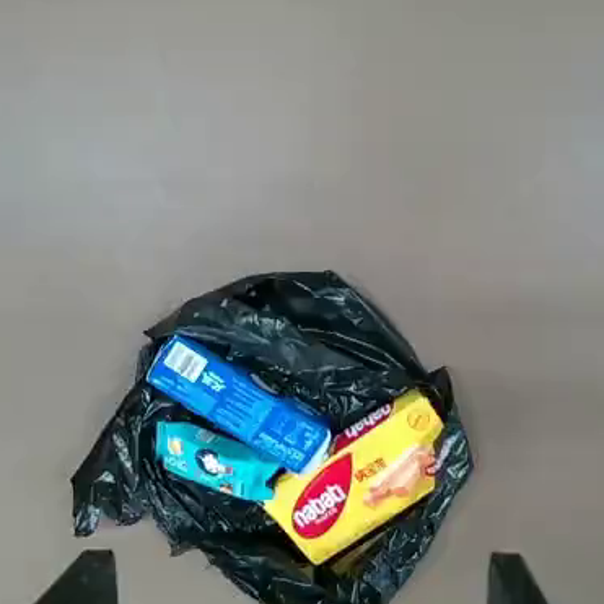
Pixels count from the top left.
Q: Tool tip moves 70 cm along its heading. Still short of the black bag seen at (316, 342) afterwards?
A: No.
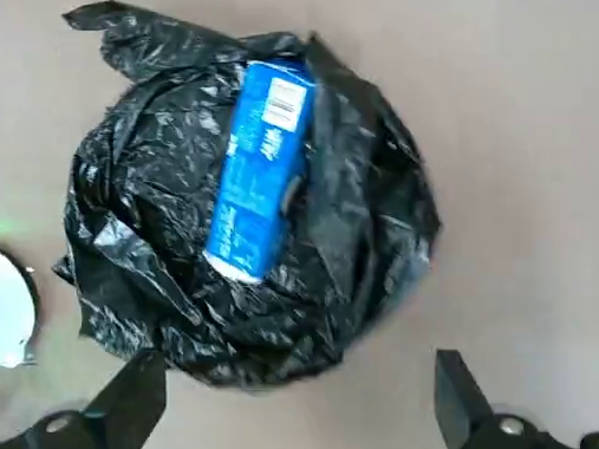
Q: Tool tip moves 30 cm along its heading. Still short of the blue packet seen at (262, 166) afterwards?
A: No.
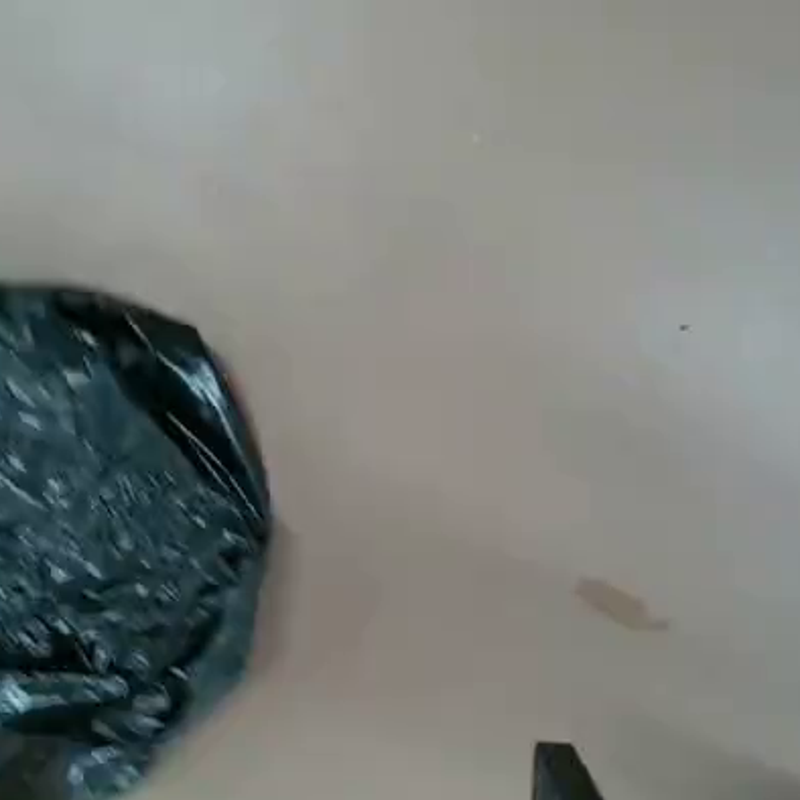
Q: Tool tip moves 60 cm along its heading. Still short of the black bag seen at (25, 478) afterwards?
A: No.
